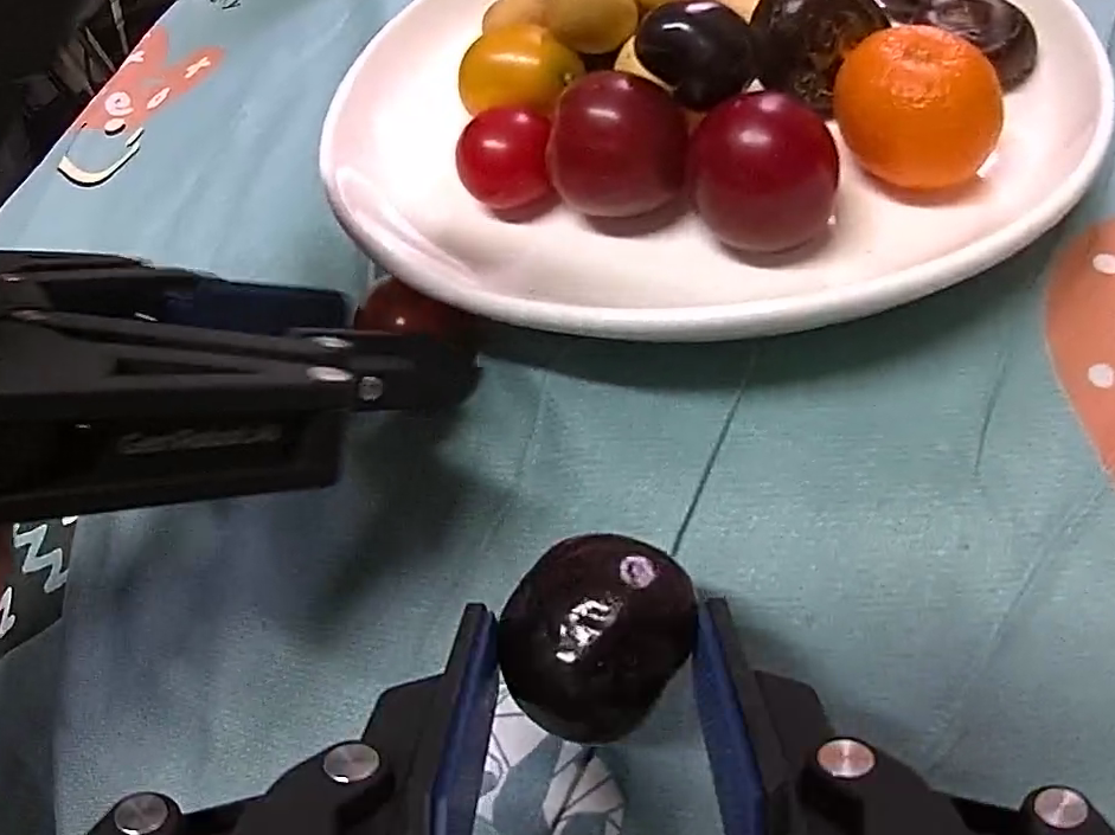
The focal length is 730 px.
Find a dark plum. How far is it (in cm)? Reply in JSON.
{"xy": [597, 649], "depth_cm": 11.2}
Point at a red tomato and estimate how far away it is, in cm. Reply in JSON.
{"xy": [404, 312], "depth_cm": 18.0}
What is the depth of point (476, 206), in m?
0.213
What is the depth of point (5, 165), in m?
1.367
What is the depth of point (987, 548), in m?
0.137
